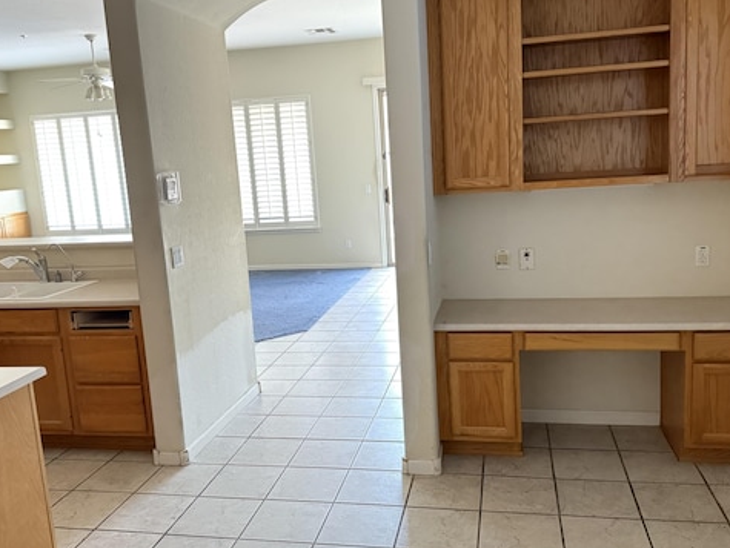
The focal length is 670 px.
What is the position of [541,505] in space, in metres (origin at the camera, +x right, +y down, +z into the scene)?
(0.76, 1.00, 2.92)

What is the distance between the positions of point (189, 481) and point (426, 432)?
3.94 feet

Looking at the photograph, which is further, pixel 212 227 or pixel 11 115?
pixel 11 115

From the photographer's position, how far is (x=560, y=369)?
3678 millimetres

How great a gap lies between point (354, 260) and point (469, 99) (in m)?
5.83

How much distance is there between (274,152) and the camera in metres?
8.89

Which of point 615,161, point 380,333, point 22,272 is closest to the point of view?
point 615,161

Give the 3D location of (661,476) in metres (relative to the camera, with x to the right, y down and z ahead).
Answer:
(1.36, 0.93, 3.11)

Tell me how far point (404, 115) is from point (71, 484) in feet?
7.99

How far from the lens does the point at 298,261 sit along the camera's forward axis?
29.8 ft

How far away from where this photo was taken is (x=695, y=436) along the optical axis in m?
3.13

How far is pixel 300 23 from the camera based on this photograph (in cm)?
714

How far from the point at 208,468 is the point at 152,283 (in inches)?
39.2

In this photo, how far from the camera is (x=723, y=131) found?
3.04 m

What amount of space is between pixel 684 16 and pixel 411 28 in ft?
3.98

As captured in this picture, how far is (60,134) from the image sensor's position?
9.56 meters

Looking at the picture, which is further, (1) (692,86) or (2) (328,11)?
(2) (328,11)

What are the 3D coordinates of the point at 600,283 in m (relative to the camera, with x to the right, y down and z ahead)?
(1.22, 0.05, 3.52)

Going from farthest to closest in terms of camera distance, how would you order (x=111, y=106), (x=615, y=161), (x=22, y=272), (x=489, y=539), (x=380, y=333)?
(x=111, y=106) → (x=380, y=333) → (x=22, y=272) → (x=615, y=161) → (x=489, y=539)

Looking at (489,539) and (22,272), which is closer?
(489,539)

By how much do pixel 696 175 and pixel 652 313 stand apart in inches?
26.1

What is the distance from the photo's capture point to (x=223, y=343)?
401 cm

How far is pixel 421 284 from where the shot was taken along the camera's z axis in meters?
3.07
